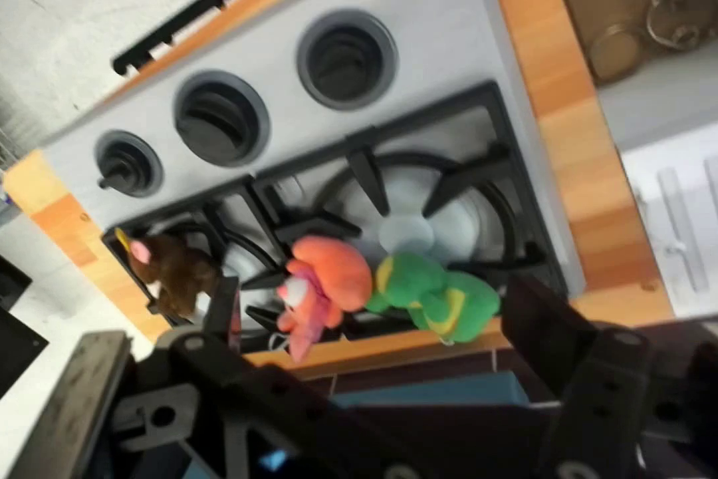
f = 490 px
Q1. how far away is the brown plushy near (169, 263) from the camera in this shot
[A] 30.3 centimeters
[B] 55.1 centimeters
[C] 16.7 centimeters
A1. A

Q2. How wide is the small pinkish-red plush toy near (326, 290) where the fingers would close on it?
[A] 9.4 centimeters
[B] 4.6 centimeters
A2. B

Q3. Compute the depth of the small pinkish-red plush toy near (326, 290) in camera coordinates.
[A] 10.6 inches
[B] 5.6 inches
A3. A

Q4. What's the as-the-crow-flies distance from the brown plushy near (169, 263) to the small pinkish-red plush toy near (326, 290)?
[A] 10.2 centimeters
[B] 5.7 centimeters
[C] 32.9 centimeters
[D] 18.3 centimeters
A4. A

